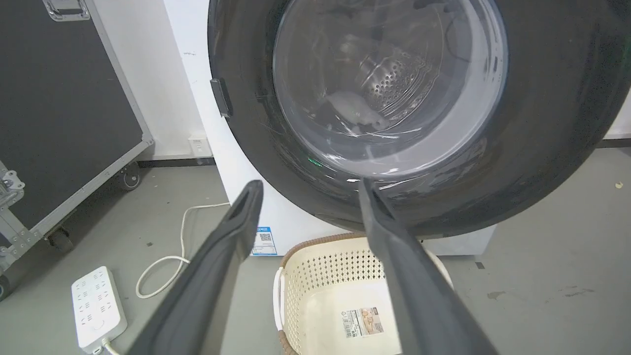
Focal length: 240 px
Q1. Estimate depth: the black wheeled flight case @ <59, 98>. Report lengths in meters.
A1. Roughly 0.704 meters.

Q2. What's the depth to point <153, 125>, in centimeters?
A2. It's 106.5 centimeters away.

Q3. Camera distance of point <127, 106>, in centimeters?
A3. The depth is 96.8 centimeters.

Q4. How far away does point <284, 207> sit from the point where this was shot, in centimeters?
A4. The camera is 54.4 centimeters from point <284, 207>.

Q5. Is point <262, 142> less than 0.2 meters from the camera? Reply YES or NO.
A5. NO

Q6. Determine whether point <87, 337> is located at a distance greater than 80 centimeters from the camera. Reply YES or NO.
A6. NO

